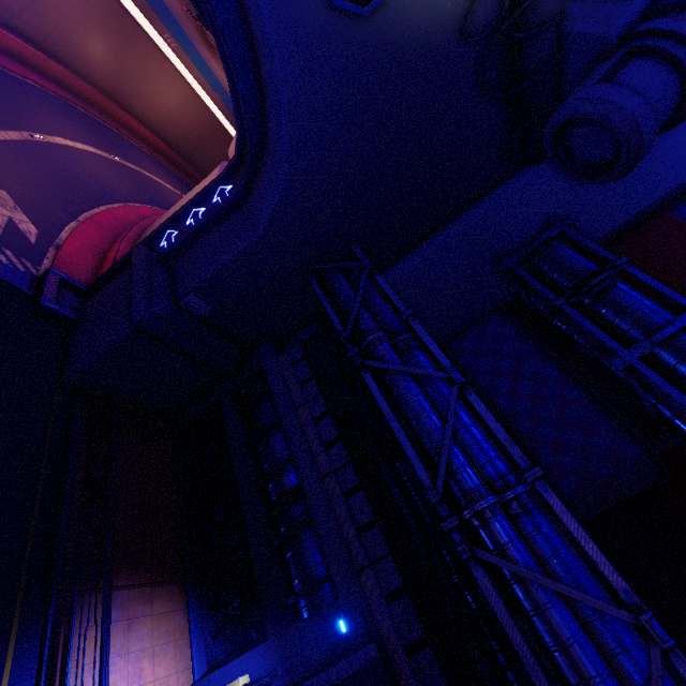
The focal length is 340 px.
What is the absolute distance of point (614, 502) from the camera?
10617 mm

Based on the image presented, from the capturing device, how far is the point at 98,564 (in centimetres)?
915

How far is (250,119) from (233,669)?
51.7 ft

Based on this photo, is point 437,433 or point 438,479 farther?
point 437,433

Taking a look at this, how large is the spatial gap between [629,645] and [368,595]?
5.05 m

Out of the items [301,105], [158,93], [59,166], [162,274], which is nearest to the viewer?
[301,105]

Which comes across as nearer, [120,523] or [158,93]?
[120,523]

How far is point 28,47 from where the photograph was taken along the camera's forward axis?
2312 cm

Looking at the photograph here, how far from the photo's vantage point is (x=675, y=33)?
26.8ft

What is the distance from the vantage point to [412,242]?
1372cm

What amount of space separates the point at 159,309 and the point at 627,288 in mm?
15068

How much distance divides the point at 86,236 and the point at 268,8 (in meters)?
15.6

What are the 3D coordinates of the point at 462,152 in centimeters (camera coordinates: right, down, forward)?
(410, -653, 1177)

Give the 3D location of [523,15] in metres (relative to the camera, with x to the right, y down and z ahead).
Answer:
(4.94, -8.95, 9.38)

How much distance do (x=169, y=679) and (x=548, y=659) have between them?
9.19m

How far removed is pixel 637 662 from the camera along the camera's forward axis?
576 cm

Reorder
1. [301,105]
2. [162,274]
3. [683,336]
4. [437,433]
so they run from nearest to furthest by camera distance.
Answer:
[437,433] → [301,105] → [683,336] → [162,274]

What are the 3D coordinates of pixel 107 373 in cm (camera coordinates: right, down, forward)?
(-818, 106, 1193)

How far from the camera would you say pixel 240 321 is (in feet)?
43.1

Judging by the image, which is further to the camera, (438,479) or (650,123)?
(650,123)

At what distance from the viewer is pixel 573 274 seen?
11891 mm

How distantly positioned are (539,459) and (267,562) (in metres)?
8.89

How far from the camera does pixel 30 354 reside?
11344 mm
